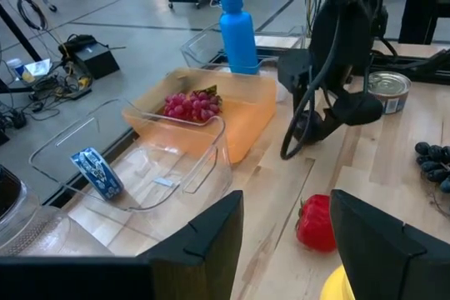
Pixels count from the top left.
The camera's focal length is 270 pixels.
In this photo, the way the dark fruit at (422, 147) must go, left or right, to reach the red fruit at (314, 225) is left.
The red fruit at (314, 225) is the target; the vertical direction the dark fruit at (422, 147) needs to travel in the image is down.
